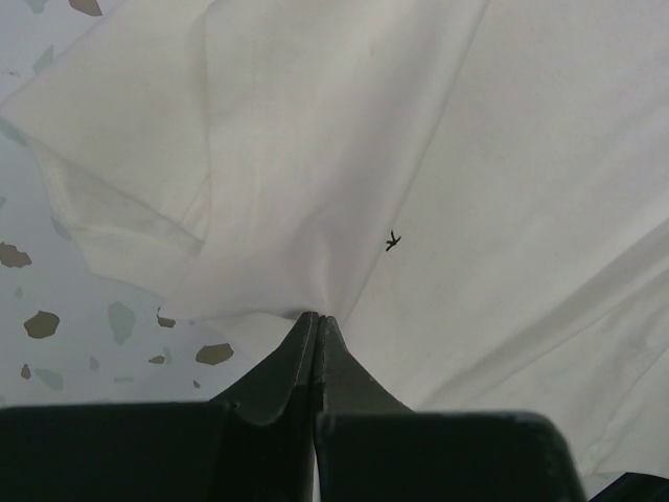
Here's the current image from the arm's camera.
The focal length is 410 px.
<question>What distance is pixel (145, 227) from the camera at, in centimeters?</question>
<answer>About 20.8 cm</answer>
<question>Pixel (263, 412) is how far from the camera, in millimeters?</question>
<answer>About 67 mm</answer>
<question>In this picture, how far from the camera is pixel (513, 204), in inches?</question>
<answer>About 8.7 in</answer>
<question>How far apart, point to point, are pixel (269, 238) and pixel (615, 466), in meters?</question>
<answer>About 0.273 m</answer>
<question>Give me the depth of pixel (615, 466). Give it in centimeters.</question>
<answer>About 27.0 cm</answer>
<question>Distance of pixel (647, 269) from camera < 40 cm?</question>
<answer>Yes</answer>
